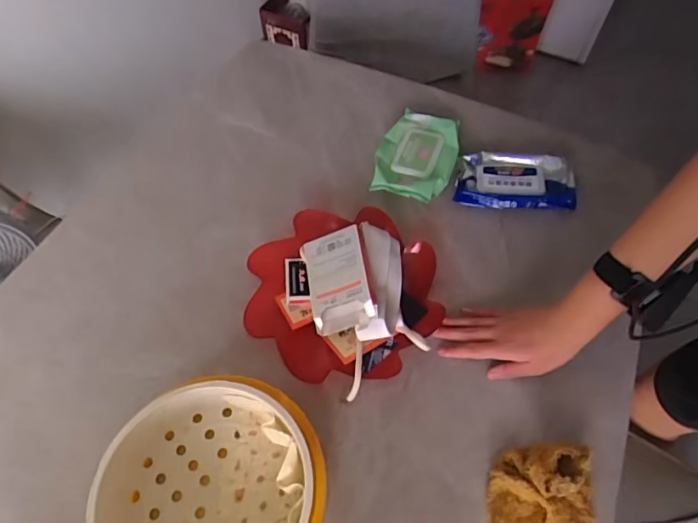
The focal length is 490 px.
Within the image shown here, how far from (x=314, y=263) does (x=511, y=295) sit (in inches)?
10.44

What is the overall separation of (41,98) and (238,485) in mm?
1173

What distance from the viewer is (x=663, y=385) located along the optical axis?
71.7 centimetres

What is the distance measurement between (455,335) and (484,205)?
205 millimetres

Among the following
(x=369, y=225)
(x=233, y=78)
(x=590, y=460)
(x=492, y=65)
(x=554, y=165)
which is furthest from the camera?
(x=492, y=65)

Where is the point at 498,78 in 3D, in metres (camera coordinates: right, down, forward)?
(0.523, -0.643, 1.708)

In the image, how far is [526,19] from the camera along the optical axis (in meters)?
1.557

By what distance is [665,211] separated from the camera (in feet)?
1.567

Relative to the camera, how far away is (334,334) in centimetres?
57.6

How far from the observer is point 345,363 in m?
0.559

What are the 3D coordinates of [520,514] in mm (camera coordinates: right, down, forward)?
(175, 258, 496)

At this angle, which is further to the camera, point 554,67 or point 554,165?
point 554,67

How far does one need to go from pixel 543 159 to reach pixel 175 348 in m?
0.570

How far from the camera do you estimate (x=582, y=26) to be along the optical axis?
64.54 inches

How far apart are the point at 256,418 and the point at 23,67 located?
110.9 cm

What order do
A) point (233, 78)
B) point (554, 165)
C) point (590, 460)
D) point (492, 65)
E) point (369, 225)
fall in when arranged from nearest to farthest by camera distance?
point (590, 460) < point (369, 225) < point (554, 165) < point (233, 78) < point (492, 65)

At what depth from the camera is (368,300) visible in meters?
0.555

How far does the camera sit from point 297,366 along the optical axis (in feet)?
1.828

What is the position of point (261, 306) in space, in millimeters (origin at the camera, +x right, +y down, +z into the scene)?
(-108, 55, 605)

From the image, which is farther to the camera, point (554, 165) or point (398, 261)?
point (554, 165)

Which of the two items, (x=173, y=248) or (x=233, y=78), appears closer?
(x=173, y=248)

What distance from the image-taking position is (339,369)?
1.828ft

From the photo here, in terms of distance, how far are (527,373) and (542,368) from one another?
18 mm
